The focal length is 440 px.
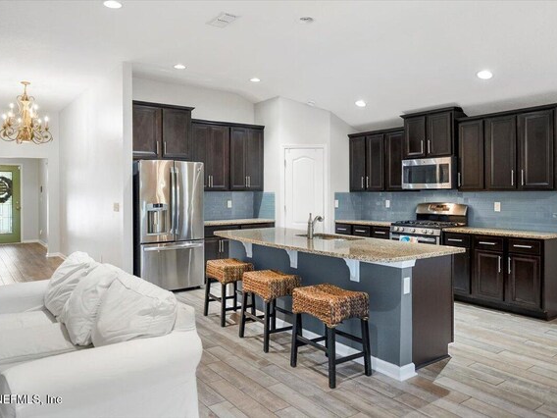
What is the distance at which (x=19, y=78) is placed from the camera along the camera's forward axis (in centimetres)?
618

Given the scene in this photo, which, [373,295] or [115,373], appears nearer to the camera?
[115,373]

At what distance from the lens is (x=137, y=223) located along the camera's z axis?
5.58 meters

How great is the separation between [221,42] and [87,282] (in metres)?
2.97

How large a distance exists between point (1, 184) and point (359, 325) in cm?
1161

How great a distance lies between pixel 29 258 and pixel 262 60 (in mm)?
6776

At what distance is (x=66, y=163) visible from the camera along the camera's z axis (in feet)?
27.7

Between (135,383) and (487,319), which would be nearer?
(135,383)

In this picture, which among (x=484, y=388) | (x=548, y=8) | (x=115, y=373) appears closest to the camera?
(x=115, y=373)

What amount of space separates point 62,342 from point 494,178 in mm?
4913

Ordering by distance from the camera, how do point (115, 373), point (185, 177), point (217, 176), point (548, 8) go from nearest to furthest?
1. point (115, 373)
2. point (548, 8)
3. point (185, 177)
4. point (217, 176)

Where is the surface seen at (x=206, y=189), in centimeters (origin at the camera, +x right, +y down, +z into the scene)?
(-111, -30, 676)

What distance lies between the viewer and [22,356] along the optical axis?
2299 mm

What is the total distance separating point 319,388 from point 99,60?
453 centimetres

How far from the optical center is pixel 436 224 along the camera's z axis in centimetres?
582

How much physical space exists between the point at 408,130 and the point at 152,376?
16.8 ft

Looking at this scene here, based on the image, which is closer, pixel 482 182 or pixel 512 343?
pixel 512 343

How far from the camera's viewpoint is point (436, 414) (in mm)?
2677

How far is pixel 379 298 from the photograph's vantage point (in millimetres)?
3324

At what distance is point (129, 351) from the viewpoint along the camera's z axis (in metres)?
2.06

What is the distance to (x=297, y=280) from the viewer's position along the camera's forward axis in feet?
12.7

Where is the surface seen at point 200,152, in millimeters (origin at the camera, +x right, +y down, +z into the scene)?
(-1194, -863, 6703)

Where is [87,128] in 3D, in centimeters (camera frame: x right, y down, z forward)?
(-305, -129, 697)
